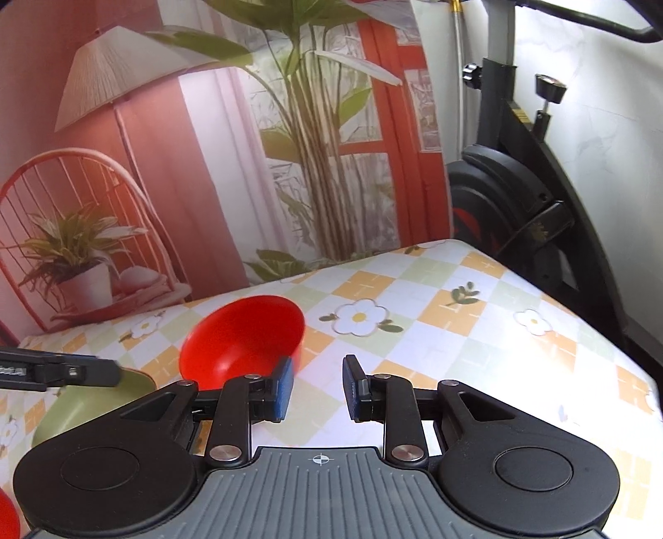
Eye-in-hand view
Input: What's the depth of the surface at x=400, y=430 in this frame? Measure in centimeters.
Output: Roughly 6.5 cm.
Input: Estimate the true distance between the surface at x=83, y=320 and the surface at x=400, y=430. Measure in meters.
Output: Roughly 0.702 m.
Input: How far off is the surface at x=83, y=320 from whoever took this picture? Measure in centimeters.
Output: Roughly 53.0 cm.
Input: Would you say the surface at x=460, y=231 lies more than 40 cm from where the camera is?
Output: Yes.
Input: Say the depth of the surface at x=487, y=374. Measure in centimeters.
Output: Roughly 22.4 cm.
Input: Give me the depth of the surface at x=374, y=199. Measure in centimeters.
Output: Roughly 51.0 cm.
